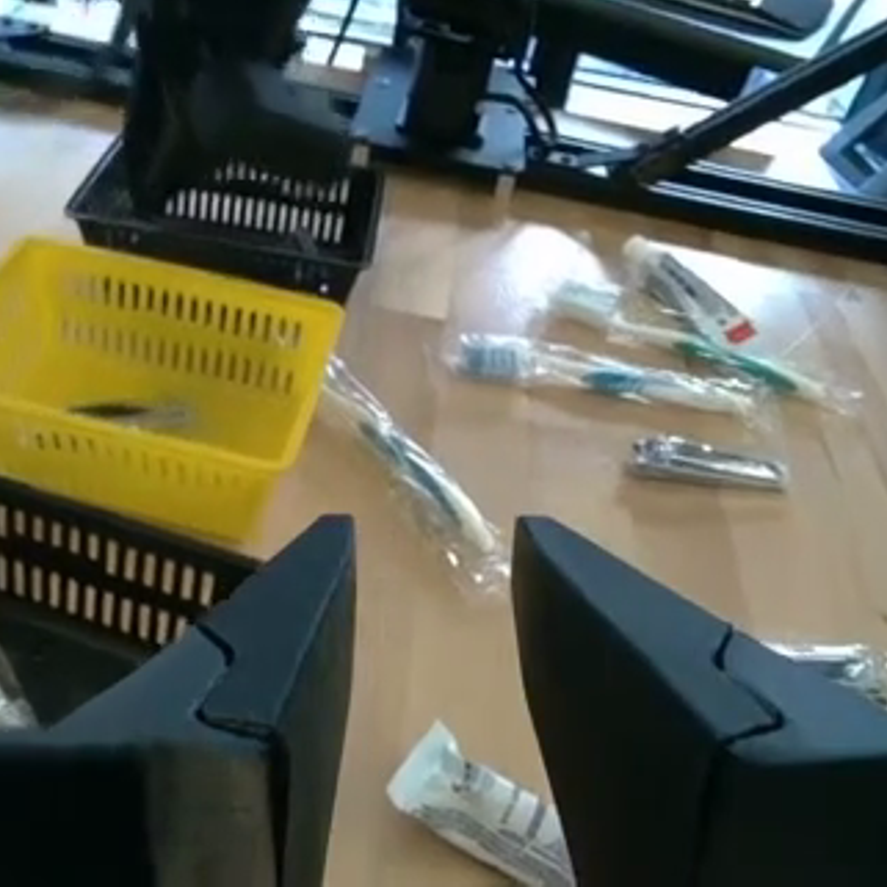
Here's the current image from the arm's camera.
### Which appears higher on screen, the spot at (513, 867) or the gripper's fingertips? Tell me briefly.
In the picture, the gripper's fingertips appear higher than the spot at (513, 867).

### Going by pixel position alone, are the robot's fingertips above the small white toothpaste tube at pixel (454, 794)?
Yes.

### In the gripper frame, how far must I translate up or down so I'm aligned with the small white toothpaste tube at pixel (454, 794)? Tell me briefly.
Move 15.3cm down.

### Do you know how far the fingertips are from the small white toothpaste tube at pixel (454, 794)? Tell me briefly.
I'd put it at 19.6cm.

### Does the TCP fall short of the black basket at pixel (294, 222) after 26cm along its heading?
Yes

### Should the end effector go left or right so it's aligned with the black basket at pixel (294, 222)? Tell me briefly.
Left, that's it.

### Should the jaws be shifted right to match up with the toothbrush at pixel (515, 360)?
Yes

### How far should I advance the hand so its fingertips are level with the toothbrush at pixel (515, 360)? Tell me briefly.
Roughly 35.5cm ahead of the tips.

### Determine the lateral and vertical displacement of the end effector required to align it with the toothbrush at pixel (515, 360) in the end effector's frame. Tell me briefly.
Go 7.7cm right and 8.7cm down.

